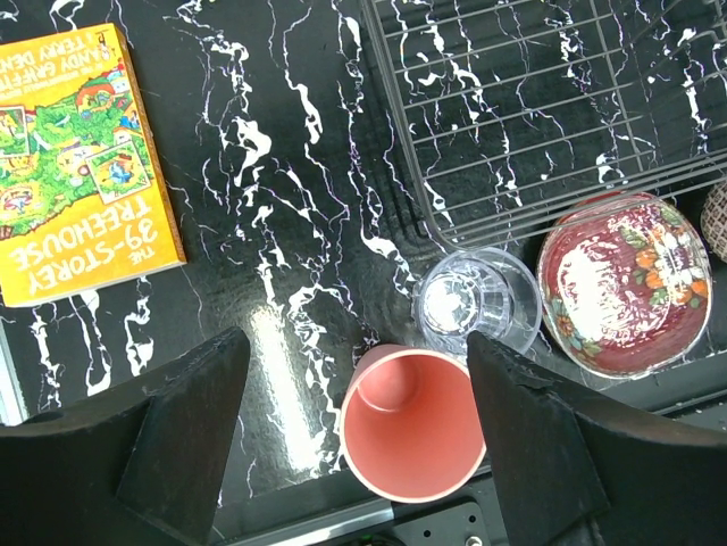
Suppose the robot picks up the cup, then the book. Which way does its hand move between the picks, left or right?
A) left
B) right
A)
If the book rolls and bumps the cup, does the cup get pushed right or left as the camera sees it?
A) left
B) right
B)
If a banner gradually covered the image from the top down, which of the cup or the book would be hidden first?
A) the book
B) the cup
A)
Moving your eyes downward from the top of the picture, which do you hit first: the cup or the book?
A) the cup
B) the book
B)
